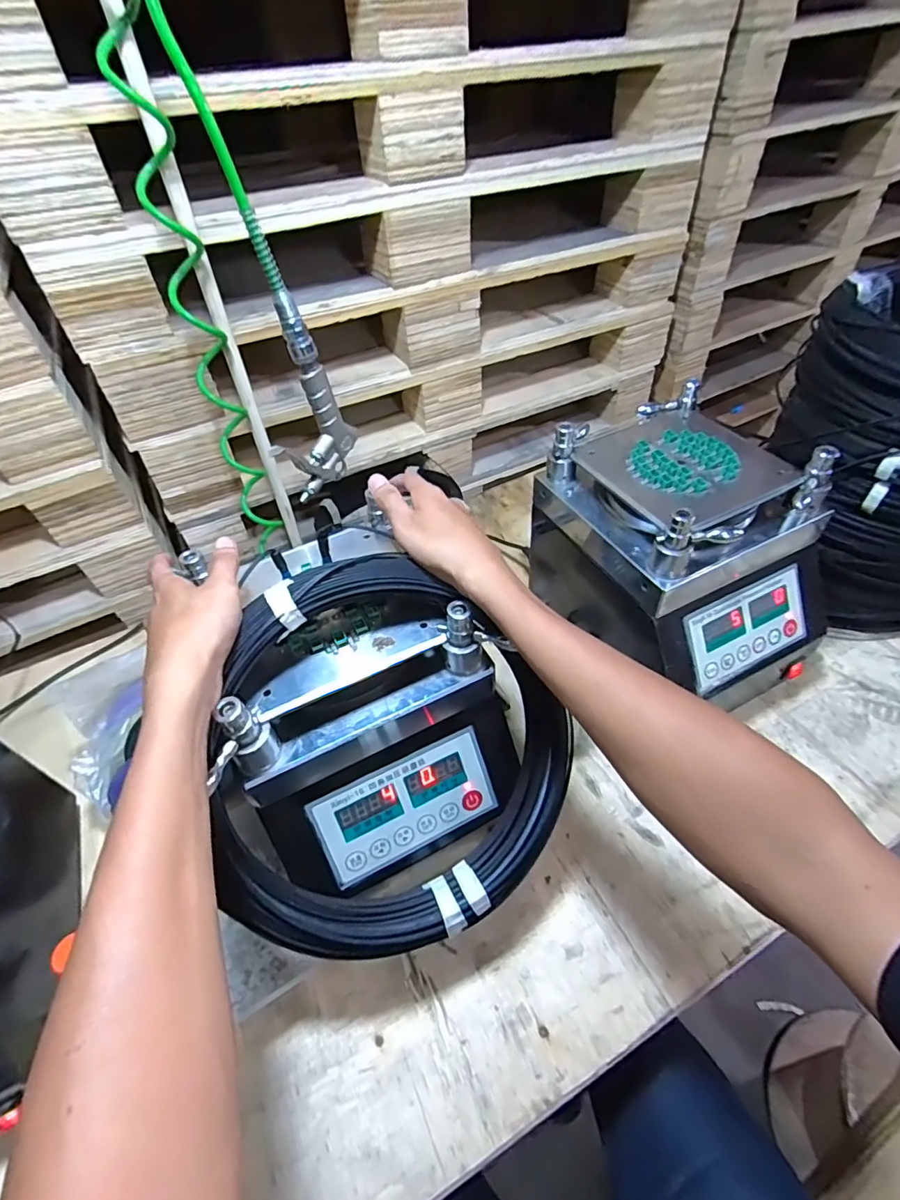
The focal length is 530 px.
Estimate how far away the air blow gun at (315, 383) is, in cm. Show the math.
Opposite edges: (275, 293), (348, 454)
True span ≈ 16.6 cm
Apparent span = √((348 − 275)² + (454 − 293)²) = 177 px
Depth = focal length × true span ÷ apparent span = 530 × 16.6 ÷ 177 = 49.7 cm
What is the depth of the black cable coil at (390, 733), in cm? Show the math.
Opposite edges: (385, 553), (385, 958)
True span ≈ 31.8 cm
Apparent span = 958 − 553 = 405 px
Depth = focal length × true span ÷ apparent span = 530 × 31.8 ÷ 405 = 41.6 cm
